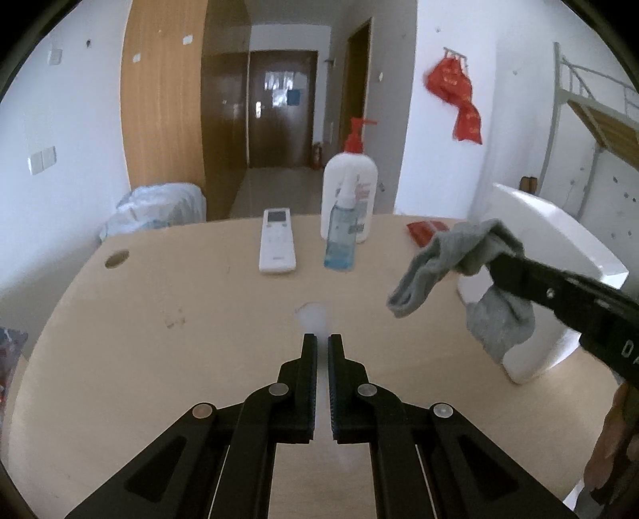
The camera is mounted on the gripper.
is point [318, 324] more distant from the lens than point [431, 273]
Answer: yes
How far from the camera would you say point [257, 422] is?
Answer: approximately 2.4 in
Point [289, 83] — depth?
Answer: approximately 109.3 in
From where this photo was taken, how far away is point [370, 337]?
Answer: approximately 9.7 in
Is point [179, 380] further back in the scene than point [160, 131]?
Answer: no
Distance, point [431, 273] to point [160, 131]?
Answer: approximately 65.3 in
